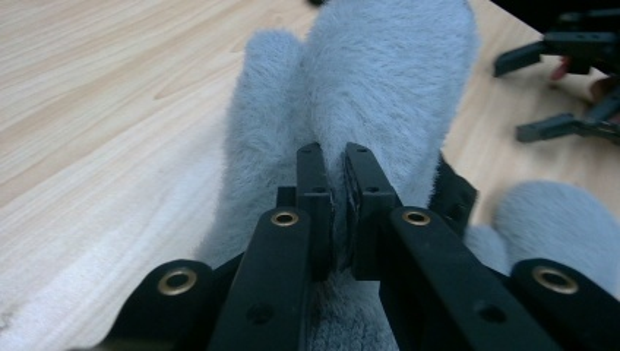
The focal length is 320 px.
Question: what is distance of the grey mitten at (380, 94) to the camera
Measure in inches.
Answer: about 5.3 inches

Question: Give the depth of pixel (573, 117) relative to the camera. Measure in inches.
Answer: about 10.1 inches

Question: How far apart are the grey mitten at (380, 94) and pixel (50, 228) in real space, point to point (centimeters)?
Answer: about 19.6 centimeters

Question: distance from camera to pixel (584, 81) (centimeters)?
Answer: about 36.5 centimeters

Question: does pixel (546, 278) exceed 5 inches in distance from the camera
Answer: no

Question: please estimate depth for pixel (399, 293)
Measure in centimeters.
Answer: about 7.2 centimeters

